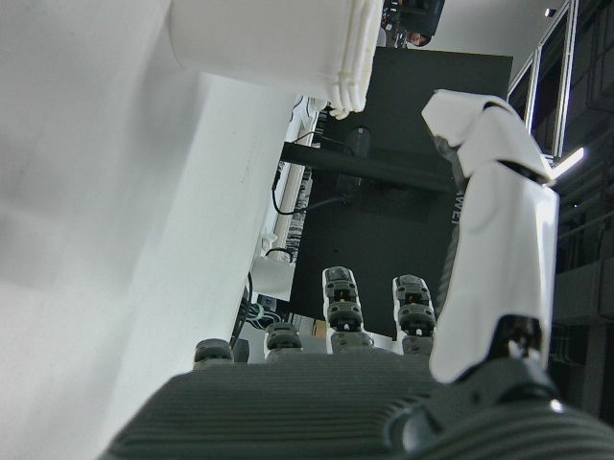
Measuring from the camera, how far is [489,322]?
0.307 ft

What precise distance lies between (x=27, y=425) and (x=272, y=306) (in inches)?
20.87

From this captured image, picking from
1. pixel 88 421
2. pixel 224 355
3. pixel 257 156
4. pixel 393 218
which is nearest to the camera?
pixel 224 355

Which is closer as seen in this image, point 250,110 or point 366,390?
point 366,390

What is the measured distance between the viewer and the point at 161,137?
0.292 meters

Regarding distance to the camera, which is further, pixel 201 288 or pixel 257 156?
pixel 257 156

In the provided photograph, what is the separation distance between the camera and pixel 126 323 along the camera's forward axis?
29.8cm

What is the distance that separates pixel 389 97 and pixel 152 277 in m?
0.633

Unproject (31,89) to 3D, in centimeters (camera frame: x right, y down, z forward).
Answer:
(-11.2, -5.8, 17.9)

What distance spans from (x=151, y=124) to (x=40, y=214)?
0.322 ft

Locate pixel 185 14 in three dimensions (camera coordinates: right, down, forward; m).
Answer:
(-0.073, -0.130, 0.265)

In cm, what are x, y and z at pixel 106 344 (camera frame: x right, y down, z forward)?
(-12.6, 7.0, 27.8)

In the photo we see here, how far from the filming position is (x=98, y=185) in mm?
235

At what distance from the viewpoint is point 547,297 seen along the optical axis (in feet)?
0.309

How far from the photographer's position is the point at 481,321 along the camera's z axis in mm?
95

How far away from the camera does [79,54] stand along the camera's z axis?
20.1 centimetres

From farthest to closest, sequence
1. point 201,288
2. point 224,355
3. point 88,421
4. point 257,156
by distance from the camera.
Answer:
point 257,156, point 201,288, point 88,421, point 224,355

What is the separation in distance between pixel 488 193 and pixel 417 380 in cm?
4.7

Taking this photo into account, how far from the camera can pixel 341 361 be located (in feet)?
0.384

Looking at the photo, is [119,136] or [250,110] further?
[250,110]

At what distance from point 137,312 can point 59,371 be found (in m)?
0.078

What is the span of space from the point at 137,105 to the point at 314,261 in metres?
0.581

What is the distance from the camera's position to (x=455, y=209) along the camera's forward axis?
2.499 feet
